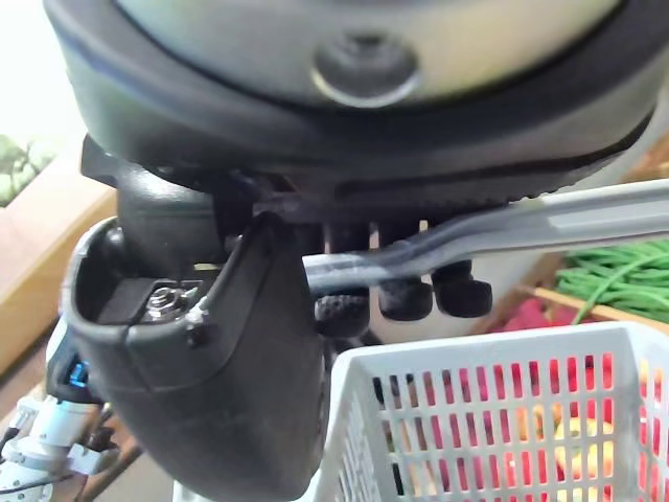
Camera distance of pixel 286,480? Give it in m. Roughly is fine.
The camera is 0.08 metres from pixel 286,480.

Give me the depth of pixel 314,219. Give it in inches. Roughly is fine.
About 3 inches from the camera.

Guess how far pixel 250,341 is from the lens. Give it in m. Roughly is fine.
It's 0.06 metres away.

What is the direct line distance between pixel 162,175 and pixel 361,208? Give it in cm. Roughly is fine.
4 centimetres

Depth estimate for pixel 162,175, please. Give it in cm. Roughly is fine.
Roughly 6 centimetres.

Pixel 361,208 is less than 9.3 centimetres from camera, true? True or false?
true

